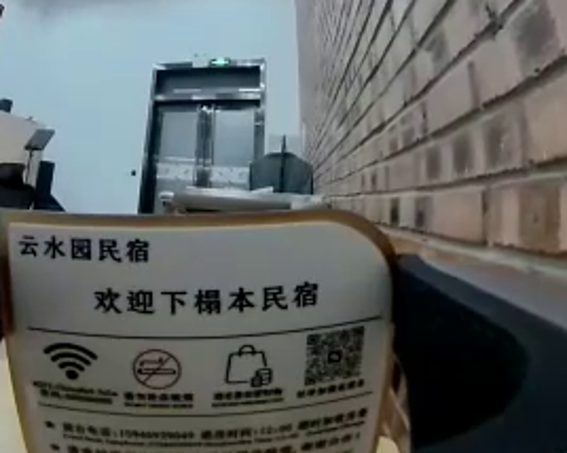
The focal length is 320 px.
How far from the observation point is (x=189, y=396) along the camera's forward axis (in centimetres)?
9.3

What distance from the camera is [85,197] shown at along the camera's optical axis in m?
4.285

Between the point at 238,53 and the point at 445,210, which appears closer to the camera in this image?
the point at 445,210

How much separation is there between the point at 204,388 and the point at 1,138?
12.436ft

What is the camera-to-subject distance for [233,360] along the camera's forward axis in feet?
0.307

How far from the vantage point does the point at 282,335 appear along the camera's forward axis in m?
0.096

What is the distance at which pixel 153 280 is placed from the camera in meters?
0.086

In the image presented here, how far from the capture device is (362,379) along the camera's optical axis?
0.104 meters

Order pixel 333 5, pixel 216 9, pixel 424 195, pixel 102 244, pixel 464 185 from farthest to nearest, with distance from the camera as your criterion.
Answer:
pixel 216 9
pixel 333 5
pixel 424 195
pixel 464 185
pixel 102 244

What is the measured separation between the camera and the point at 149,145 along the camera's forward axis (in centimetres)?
425.9

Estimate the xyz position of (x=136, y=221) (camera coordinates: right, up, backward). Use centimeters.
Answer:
(-3.9, 0.0, -8.3)

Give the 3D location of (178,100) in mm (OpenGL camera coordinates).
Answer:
(-1514, 1794, -4257)

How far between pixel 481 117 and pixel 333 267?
0.881 ft

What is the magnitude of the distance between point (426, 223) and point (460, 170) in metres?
0.108

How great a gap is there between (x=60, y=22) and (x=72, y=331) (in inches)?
252.43

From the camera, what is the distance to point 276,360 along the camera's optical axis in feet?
0.316

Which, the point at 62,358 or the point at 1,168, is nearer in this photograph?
the point at 62,358

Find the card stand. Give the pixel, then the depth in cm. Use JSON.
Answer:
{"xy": [199, 384], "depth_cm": 9.3}
